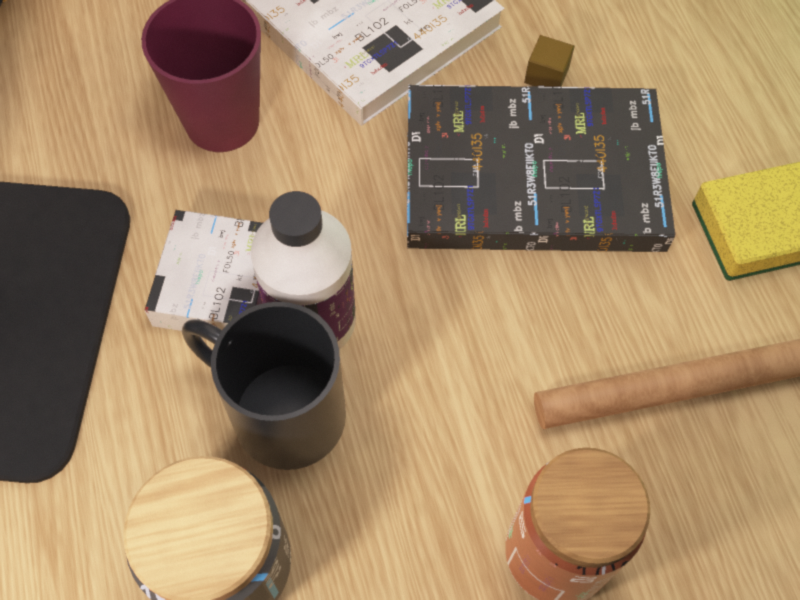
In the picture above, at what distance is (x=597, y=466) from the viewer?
525 millimetres

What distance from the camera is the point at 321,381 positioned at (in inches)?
26.31

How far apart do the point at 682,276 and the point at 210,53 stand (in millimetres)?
384

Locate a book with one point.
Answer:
(537, 169)

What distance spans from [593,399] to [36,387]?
367 mm

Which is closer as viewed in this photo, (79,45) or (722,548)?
(722,548)

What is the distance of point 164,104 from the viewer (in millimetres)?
774

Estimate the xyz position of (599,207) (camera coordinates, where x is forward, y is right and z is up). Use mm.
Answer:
(708, 143, 66)

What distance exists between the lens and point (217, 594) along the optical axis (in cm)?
51.8

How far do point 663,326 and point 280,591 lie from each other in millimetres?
316

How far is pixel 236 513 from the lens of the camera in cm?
53.7

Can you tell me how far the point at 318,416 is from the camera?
22.86 inches

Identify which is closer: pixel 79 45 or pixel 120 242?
pixel 120 242

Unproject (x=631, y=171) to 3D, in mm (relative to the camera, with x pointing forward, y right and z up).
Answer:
(722, 169, 94)

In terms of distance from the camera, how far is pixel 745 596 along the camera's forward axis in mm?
612

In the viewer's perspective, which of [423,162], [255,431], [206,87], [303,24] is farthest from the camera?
[303,24]

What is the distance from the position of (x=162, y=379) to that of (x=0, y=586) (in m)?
0.161

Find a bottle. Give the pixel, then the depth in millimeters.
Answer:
[306, 261], 581 millimeters

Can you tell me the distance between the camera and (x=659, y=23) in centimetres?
81.6
